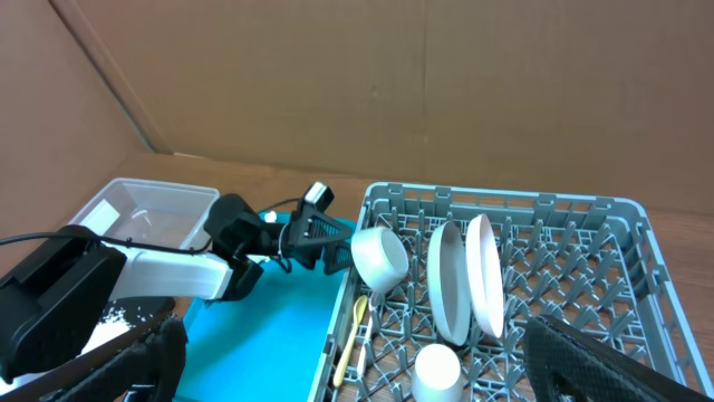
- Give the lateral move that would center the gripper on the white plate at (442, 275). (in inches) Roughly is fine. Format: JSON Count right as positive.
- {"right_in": 5}
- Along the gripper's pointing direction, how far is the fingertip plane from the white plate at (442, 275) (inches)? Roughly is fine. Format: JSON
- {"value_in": 13}
